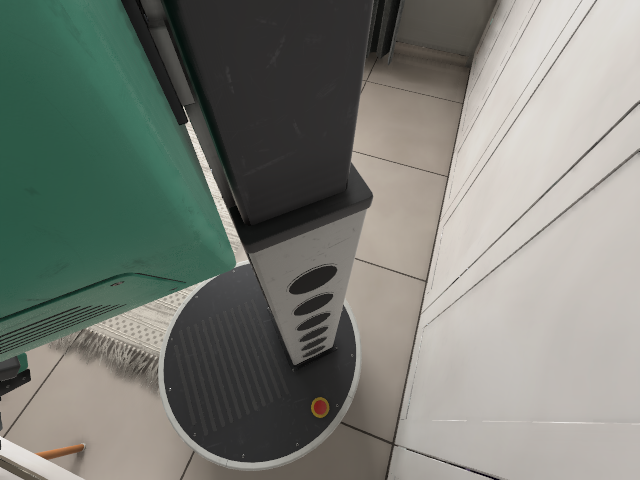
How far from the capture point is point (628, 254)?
1.052 feet

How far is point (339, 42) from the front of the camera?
6.54 inches

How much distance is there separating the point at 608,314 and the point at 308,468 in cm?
97.6

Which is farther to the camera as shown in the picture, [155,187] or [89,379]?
[89,379]

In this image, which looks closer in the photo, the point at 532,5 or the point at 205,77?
the point at 205,77

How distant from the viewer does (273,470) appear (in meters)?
0.978

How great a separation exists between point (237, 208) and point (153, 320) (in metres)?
1.129

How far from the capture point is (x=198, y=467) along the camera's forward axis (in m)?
0.979

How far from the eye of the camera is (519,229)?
1.880 feet

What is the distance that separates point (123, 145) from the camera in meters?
0.068

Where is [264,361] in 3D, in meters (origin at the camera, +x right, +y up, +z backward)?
(-0.155, -0.340, -0.880)

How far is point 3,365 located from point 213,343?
0.549m

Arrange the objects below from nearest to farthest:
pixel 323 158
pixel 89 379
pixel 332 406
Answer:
1. pixel 323 158
2. pixel 332 406
3. pixel 89 379

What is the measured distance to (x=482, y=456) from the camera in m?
0.459

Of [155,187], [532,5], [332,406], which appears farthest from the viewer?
[532,5]

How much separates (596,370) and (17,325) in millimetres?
446

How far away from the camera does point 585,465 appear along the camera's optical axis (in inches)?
11.39

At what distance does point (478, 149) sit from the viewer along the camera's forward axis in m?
1.076

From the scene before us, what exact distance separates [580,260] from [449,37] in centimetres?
204.9

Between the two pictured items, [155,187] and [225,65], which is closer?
[155,187]

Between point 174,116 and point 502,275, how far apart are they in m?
0.606

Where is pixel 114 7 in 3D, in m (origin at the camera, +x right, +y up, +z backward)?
(-0.063, 0.071, -0.096)

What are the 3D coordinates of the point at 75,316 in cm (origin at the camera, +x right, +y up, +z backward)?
(-11.1, -3.5, -14.3)
